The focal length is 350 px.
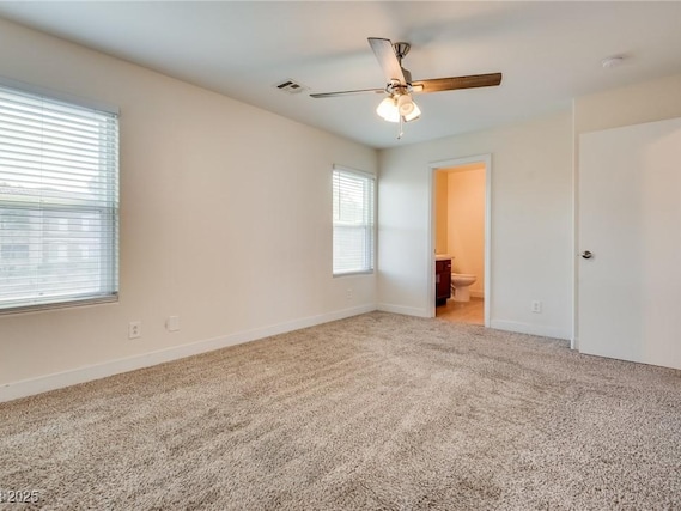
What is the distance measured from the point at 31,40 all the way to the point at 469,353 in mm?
4099

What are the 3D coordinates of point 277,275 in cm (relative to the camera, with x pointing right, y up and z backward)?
(-71, -23, -401)

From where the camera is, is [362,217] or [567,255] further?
[362,217]

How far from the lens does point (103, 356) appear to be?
2766 mm

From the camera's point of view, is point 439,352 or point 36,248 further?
point 439,352

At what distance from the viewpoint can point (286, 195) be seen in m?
4.10

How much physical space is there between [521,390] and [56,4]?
382 centimetres

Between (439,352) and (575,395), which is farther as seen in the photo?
(439,352)

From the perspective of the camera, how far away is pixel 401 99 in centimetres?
245

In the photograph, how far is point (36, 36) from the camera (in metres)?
2.46

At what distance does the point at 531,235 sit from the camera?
395 centimetres

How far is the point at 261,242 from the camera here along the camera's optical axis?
12.6ft

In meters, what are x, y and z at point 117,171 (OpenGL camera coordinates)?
(-1.72, 0.65, -2.81)

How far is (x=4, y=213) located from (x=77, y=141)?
0.67 metres

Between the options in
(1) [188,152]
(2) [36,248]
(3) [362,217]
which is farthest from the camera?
(3) [362,217]

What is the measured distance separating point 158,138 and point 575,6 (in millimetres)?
3108

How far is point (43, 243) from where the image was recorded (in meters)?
2.51

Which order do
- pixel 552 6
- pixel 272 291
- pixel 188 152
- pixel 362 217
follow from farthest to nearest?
1. pixel 362 217
2. pixel 272 291
3. pixel 188 152
4. pixel 552 6

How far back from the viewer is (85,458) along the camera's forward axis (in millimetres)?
1736

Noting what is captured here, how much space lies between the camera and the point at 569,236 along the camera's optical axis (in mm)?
3686

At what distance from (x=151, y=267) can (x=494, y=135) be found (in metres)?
3.95

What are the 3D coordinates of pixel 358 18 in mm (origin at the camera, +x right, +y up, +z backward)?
(114, 1468, -2191)

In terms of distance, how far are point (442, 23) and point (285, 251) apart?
2.68 metres
